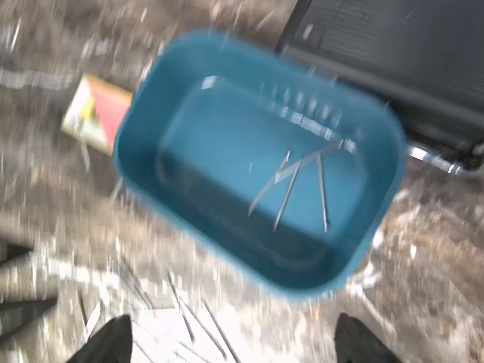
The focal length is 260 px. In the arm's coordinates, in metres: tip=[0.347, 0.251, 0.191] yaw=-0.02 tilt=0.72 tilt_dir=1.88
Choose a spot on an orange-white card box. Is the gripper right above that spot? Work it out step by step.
Orange-white card box: at (99, 112)
Spot straight below the gripper: (271, 280)
Error right in the image ≈ -0.216 m
Error up in the image ≈ 0.171 m
Image right, in the arm's axes = (cos(yaw), sin(yaw)) = (cos(-0.02), sin(-0.02)) = (1.000, -0.020)
Image up, in the arm's axes = (-sin(yaw), cos(yaw)) = (0.020, 1.000)
Move = error right × image right + error up × image up = -0.216 × (1.000, -0.020) + 0.171 × (0.020, 1.000) = (-0.213, 0.175) m
Target = tip + move = (0.347, 0.251) + (-0.213, 0.175) = (0.134, 0.426) m
Distance to move = √((-0.213)² + 0.175²) = 0.276 m
Lined up (within 0.02 m)? 0.276 ≥ 0.02, so no
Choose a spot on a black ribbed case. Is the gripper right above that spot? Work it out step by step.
Black ribbed case: at (465, 40)
Spot straight below the gripper: (271, 280)
Error right in the image ≈ 0.153 m
Error up in the image ≈ 0.170 m
Image right, in the arm's axes = (cos(yaw), sin(yaw)) = (cos(-0.02), sin(-0.02)) = (1.000, -0.020)
Image up, in the arm's axes = (-sin(yaw), cos(yaw)) = (0.020, 1.000)
Move = error right × image right + error up × image up = 0.153 × (1.000, -0.020) + 0.170 × (0.020, 1.000) = (0.156, 0.167) m
Target = tip + move = (0.347, 0.251) + (0.156, 0.167) = (0.503, 0.418) m
Distance to move = √(0.156² + 0.167²) = 0.229 m
Lined up (within 0.02 m)? 0.229 ≥ 0.02, so no
